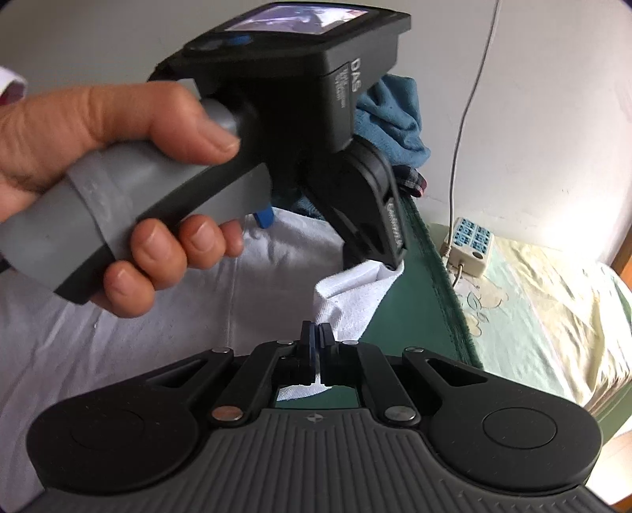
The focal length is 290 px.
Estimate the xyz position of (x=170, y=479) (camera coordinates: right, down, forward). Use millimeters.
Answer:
(-25, 38, 35)

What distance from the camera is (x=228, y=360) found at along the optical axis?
82mm

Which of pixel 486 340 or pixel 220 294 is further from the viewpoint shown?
pixel 486 340

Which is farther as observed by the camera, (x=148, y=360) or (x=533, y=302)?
(x=533, y=302)

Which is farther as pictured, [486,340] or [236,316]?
[486,340]

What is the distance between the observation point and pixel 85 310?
167 mm

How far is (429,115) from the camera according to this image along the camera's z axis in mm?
504

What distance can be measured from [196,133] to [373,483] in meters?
0.098

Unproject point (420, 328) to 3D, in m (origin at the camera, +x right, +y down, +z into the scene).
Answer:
(0.076, 0.051, 0.207)

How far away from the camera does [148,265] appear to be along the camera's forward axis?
0.279ft

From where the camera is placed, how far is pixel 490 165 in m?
0.547

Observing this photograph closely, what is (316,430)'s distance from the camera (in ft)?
0.170

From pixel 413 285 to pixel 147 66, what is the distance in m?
0.671

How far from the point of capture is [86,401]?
0.158 ft

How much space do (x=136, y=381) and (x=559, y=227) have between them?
904 millimetres

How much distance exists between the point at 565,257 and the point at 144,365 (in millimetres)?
929

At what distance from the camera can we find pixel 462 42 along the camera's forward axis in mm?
406
